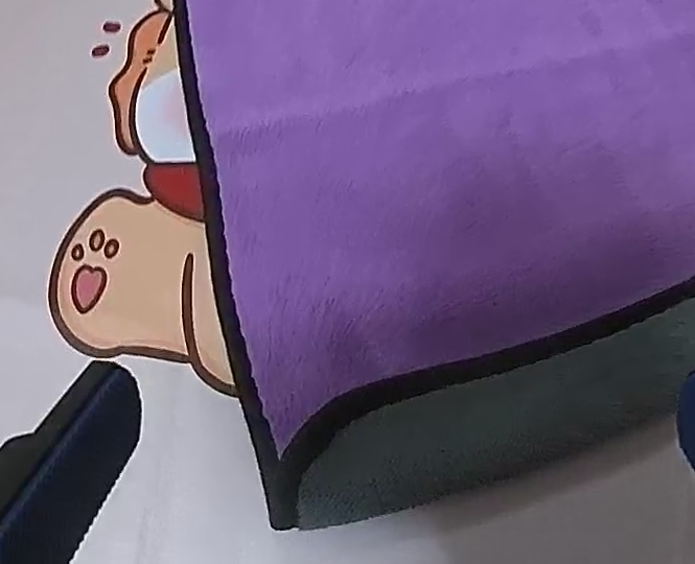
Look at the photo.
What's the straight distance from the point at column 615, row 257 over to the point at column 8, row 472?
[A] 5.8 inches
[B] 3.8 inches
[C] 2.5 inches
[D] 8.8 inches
D
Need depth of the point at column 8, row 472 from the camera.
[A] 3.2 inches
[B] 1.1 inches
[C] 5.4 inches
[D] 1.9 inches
A
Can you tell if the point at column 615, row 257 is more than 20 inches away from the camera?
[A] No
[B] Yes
A
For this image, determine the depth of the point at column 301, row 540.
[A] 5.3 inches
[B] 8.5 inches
B
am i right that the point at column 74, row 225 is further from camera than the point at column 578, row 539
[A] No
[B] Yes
B
